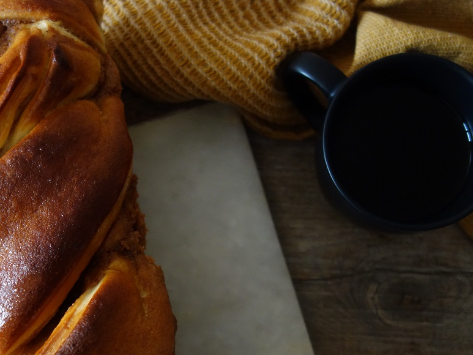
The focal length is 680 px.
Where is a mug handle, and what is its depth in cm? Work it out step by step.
Pixel: (317, 78)
Edge pixels: (302, 52), (320, 130)
Apparent size = sqrt((320 - 302)**2 + (130 - 52)**2) = 80 px
True size ~ 3.9 cm
Depth = focal length * true size / apparent size = 680 * 3.9 / 80 = 33.1 cm
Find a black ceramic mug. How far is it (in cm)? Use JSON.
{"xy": [399, 138], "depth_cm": 33.5}
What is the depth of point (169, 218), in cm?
36.6
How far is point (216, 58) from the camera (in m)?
0.34
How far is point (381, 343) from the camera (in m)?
0.37
